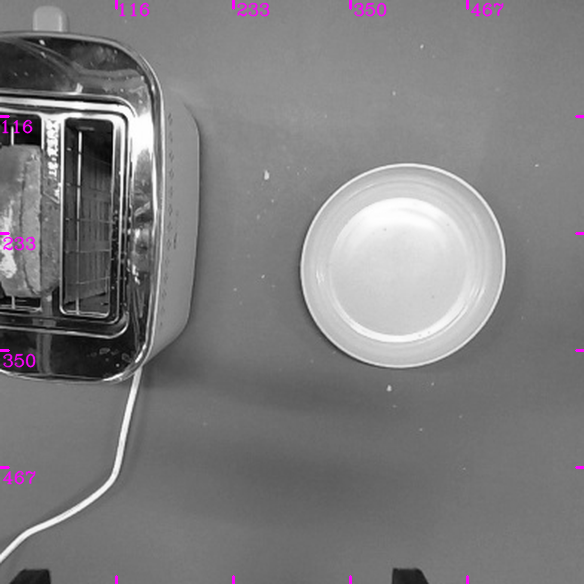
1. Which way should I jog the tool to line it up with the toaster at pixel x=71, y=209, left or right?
Left.
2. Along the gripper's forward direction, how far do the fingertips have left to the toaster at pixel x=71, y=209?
Roughly 28.4 centimeters.
